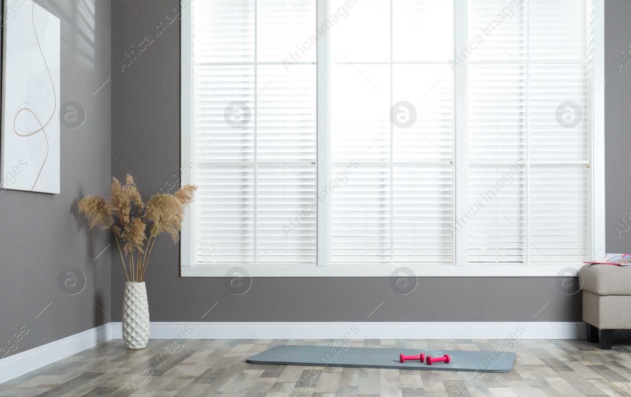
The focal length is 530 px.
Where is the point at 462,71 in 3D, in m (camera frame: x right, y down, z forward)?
(1.20, -1.04, 4.28)

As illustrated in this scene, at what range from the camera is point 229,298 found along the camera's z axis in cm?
426

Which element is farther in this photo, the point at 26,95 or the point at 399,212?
the point at 399,212

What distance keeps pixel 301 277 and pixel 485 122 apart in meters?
1.97

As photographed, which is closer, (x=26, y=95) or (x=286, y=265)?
(x=26, y=95)

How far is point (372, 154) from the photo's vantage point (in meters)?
4.34

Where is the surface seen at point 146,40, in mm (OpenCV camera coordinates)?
(-1394, -1305, 4352)

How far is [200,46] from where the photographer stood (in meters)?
4.39

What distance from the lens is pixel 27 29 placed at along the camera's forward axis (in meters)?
3.25

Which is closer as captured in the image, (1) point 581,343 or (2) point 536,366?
(2) point 536,366

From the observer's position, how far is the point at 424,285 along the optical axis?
421cm

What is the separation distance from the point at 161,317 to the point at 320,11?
110 inches

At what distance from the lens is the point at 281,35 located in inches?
172

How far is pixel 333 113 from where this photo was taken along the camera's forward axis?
14.3ft

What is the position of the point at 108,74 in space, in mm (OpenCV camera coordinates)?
(-1692, -1011, 4324)

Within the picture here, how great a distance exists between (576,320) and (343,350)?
191cm

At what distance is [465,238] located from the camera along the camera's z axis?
13.9 ft

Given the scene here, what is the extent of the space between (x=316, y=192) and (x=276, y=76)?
40.0 inches

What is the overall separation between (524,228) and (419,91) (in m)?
1.40

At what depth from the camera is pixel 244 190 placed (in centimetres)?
437

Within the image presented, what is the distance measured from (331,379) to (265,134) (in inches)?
84.2
